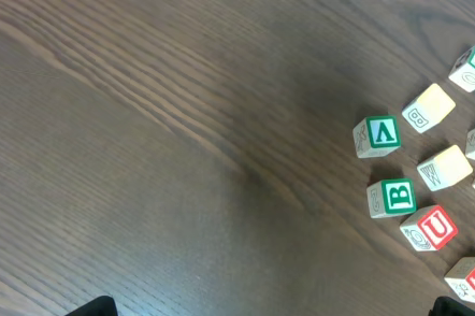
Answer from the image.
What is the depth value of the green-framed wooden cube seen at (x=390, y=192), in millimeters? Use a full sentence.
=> The green-framed wooden cube seen at (x=390, y=192) has a depth from the camera of 305 millimeters.
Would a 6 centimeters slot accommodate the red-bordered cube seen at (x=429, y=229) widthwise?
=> yep
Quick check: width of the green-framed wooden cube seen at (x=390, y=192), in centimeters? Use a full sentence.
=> The real-world width of the green-framed wooden cube seen at (x=390, y=192) is close to 3.9 centimeters.
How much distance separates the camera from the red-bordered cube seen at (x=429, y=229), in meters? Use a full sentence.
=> Measured from the camera, the red-bordered cube seen at (x=429, y=229) is 0.305 meters away.
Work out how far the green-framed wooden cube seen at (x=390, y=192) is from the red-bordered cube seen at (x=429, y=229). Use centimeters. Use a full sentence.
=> Measured in 3D, the distance from the green-framed wooden cube seen at (x=390, y=192) to the red-bordered cube seen at (x=429, y=229) is 4.7 centimeters.
